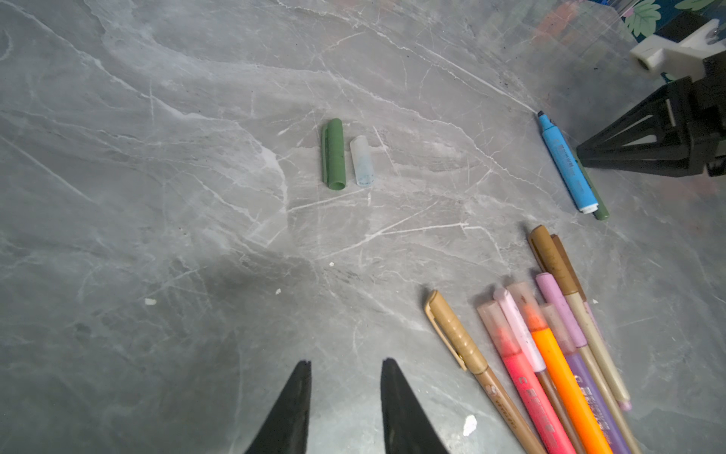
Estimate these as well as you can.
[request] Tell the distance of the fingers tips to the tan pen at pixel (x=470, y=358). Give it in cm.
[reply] 12 centimetres from the fingertips.
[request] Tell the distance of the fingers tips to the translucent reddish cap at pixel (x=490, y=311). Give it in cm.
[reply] 15 centimetres from the fingertips.
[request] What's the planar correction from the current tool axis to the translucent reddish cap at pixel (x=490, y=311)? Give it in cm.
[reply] Move the gripper 11 centimetres to the right and 5 centimetres down.
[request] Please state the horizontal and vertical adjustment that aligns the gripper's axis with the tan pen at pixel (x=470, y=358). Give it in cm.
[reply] The in-plane displacement from the gripper axis to the tan pen at pixel (x=470, y=358) amounts to 9 centimetres to the right and 7 centimetres down.
